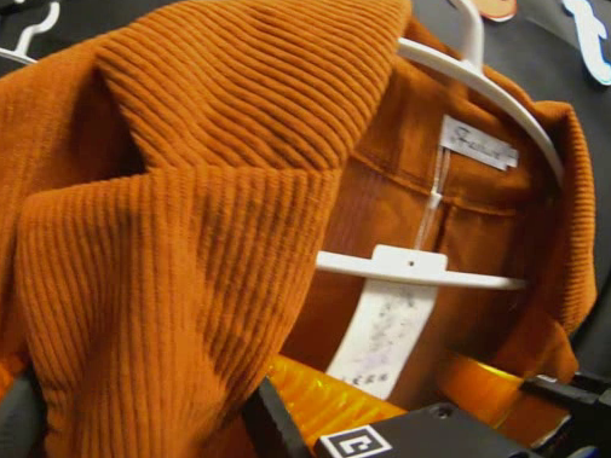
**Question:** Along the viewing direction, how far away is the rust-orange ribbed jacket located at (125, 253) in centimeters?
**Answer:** About 8.5cm.

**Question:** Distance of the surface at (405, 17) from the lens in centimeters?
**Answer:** About 12.0cm.

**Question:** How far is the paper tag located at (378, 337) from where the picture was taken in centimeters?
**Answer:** About 17.1cm.

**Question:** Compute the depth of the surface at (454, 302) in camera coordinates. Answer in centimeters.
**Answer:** About 19.1cm.

